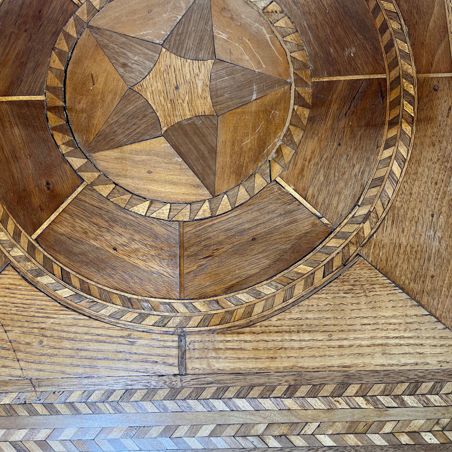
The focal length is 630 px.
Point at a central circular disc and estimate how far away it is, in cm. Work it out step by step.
Location: (178, 90)
Edges: (67, 110), (292, 71)
Size in the image = sqrt((292 - 67)^2 + (110 - 71)^2) = 228 px
Physical size ≈ 17.3 cm
Depth = focal length * physical size / size in the image = 630 * 17.3 / 228 = 47.8 cm
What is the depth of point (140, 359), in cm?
46.4
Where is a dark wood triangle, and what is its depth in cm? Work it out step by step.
Location: (196, 146)
Edges: (186, 119), (214, 194)
Size in the image = sqrt((214 - 186)^2 + (194 - 119)^2) = 80 px
Physical size ≈ 6.0 cm
Depth = focal length * physical size / size in the image = 630 * 6.0 / 80 = 47.2 cm
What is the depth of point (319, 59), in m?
0.479
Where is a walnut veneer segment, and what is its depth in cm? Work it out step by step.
Location: (339, 144)
Edges: (319, 211), (359, 80)
Size in the image = sqrt((359 - 319)^2 + (211 - 80)^2) = 137 px
Physical size ≈ 10.3 cm
Depth = focal length * physical size / size in the image = 630 * 10.3 / 137 = 47.4 cm
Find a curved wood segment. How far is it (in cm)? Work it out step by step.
Location: (115, 247)
Edges: (51, 222), (178, 271)
Size in the image = sqrt((178 - 51)^2 + (271 - 222)^2) = 136 px
Physical size ≈ 10.2 cm
Depth = focal length * physical size / size in the image = 630 * 10.2 / 136 = 47.2 cm
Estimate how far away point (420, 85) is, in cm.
47.6
